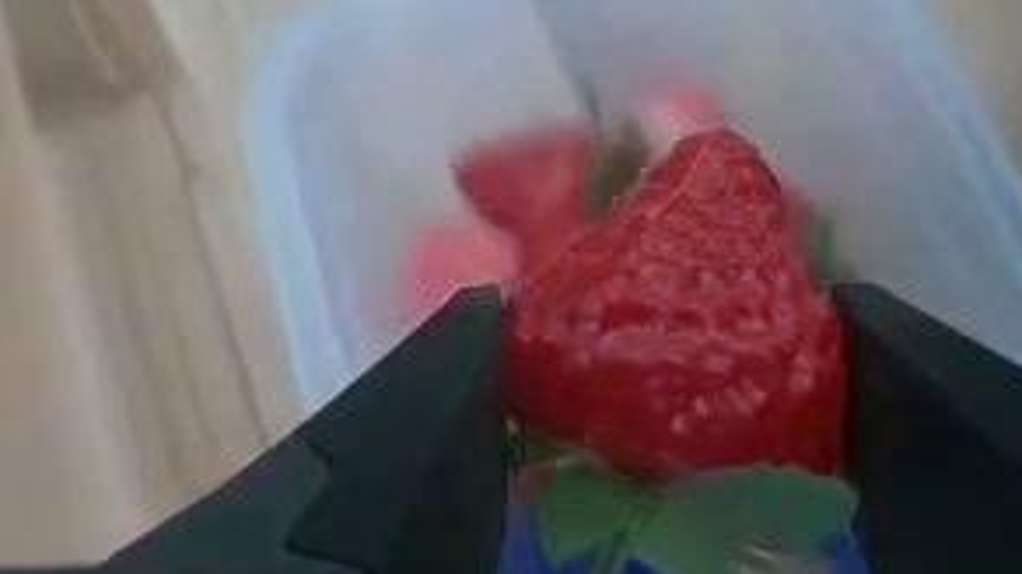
Operator: Starting at the fruit @ <460, 250> and applying the offset to the red strawberry @ <677, 341> twice, on which side of the red strawberry @ <677, 341> do you land, left or right?
(A) right (B) left
Robot: A
Operator: Towing the red strawberry @ <677, 341> and the fruit @ <460, 250> away from the lens together, is the fruit @ <460, 250> the trailing one?
(A) no (B) yes
Robot: A
Operator: Suppose we store range-from-camera for the red strawberry @ <677, 341> and the fruit @ <460, 250>. Which gets the maximum of the two ranges, the fruit @ <460, 250> or the red strawberry @ <677, 341>?
(A) the fruit (B) the red strawberry
Robot: A
Operator: If things can only be pushed rightward in the camera's view, which of the red strawberry @ <677, 341> or the fruit @ <460, 250> should be pushed to widen the gap between them?
(A) the fruit (B) the red strawberry
Robot: B
